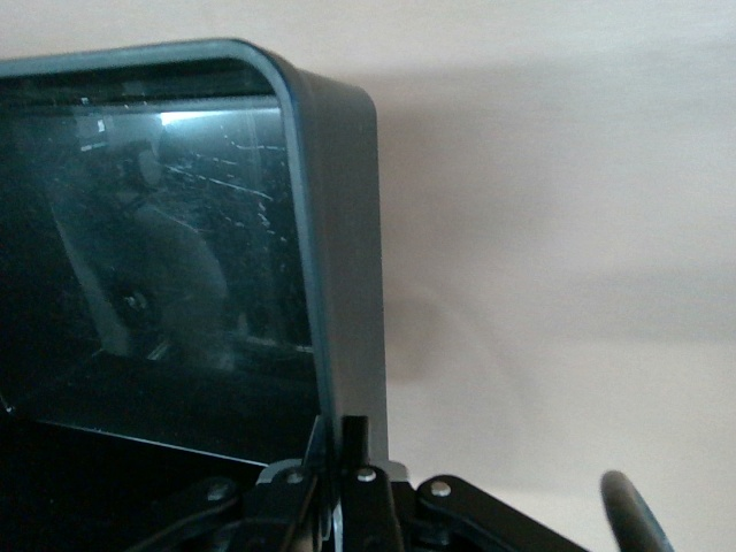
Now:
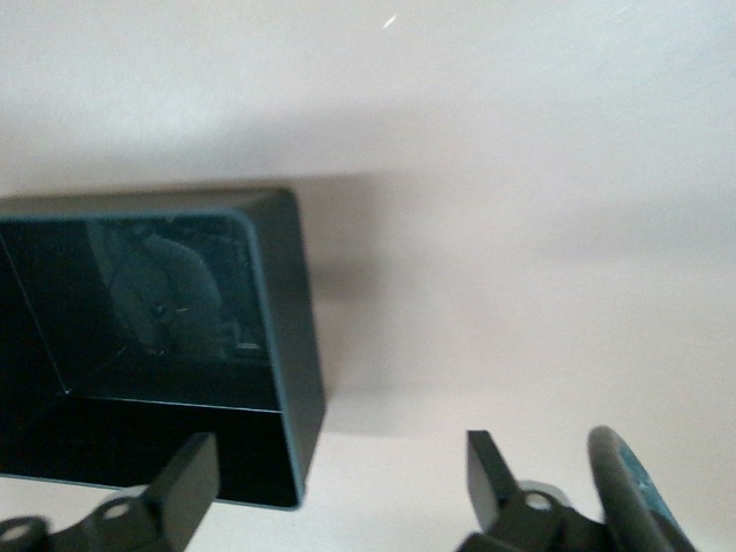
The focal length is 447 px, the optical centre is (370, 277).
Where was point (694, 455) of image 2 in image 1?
out of view
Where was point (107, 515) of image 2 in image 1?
on the gripper
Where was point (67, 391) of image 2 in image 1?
[9, 409]
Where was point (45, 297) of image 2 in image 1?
out of view
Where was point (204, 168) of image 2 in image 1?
hidden
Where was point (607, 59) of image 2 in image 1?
out of view
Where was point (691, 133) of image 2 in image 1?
out of view
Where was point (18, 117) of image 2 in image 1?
out of view
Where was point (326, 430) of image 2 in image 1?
hidden
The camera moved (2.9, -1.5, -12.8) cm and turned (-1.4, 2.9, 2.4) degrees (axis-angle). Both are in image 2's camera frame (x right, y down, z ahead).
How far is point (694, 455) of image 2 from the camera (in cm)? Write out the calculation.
Same point in image 1: out of view, so can't triangulate
Depth ≈ 37.6 cm
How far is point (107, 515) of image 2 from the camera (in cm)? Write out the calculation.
Same point in image 1: it moves with the camera, so can't triangulate
Depth ≈ 10.2 cm
